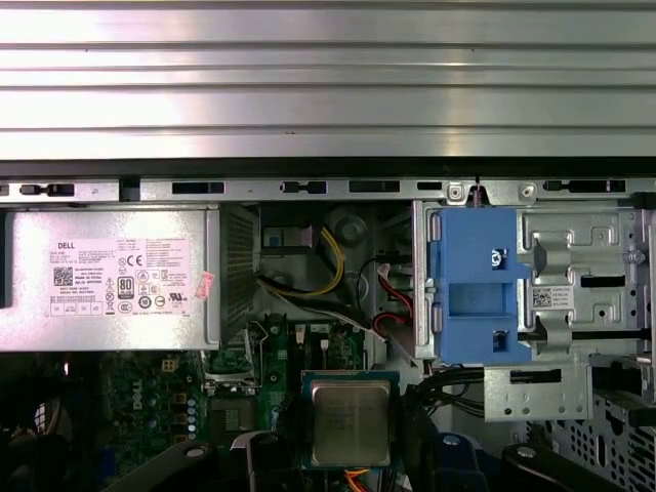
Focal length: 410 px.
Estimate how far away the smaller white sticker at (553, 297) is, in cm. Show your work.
Real size ≈ 2.3 cm
Opposite edges: (532, 298), (573, 297)
Size in pixels = √((573 − 532)² + (298 − 297)²) = 41 px
Distance = focal length × real size / size in pixels = 410 × 2.3 / 41 = 23.0 cm
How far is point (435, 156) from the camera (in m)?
0.204
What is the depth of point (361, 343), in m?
0.364
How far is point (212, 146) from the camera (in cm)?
20.1
